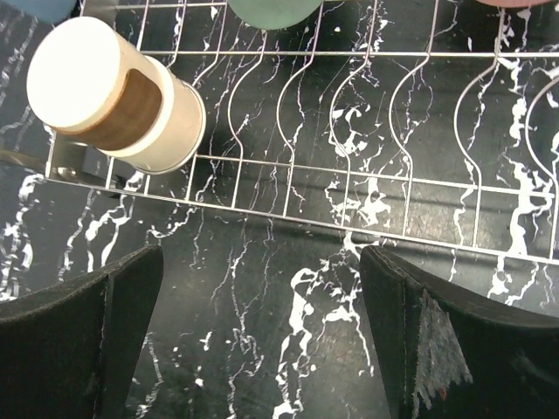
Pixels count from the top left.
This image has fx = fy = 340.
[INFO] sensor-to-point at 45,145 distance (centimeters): 36.9
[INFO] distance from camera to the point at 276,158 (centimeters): 28.8
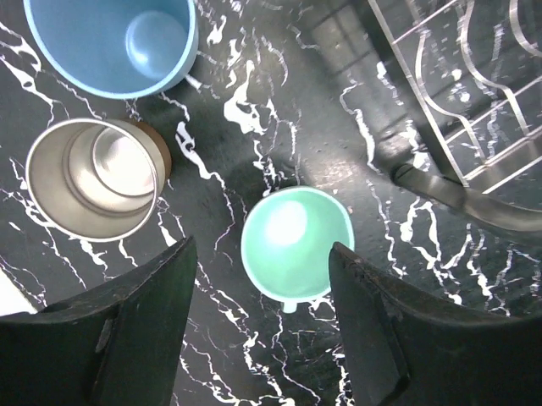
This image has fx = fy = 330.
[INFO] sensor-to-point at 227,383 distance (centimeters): 36.0
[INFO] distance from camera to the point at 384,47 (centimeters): 27.0
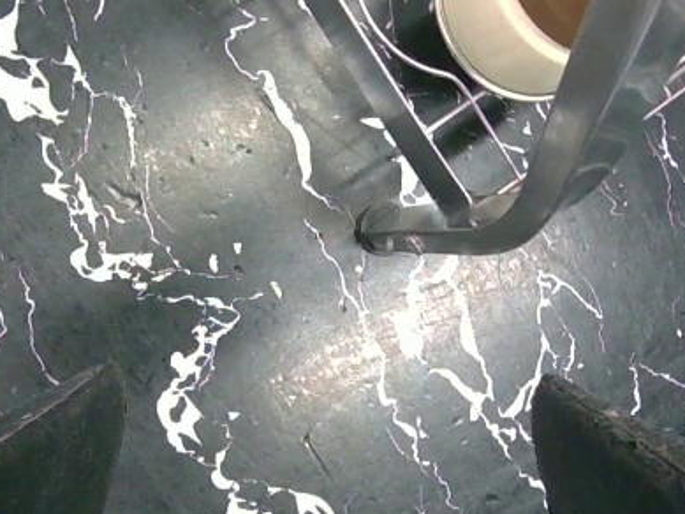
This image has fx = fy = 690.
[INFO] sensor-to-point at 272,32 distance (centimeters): 29.0
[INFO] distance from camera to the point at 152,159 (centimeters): 27.9
